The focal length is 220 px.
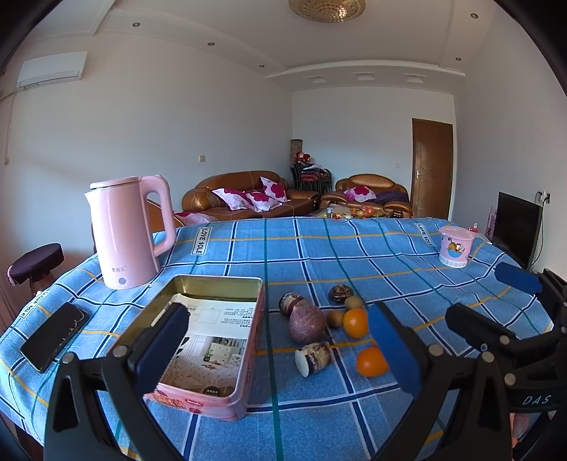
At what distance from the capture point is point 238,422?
0.15m

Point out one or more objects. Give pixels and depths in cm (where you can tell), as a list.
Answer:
- pink kettle (124, 231): 33.5 cm
- printed leaflet (213, 337): 25.5 cm
- black phone (53, 335)

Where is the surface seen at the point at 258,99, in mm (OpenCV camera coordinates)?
(-339, -2581, 3281)

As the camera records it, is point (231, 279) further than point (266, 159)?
No

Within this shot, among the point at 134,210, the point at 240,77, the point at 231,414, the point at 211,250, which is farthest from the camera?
the point at 240,77

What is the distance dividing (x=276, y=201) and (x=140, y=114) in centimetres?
212.3

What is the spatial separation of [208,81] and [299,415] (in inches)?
134.82

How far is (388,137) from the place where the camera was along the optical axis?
3464mm

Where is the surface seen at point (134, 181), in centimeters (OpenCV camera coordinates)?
(-26.9, -11.5, 33.2)

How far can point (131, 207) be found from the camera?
339 millimetres

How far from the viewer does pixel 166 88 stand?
1873 mm

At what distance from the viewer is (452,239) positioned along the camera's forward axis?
38.8 cm

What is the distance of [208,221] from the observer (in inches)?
60.71

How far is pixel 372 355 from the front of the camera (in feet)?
0.61

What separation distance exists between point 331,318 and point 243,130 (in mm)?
3537

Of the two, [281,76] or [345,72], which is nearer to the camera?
[345,72]

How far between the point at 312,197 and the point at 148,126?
2671mm

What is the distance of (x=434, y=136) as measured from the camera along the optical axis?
299.9cm
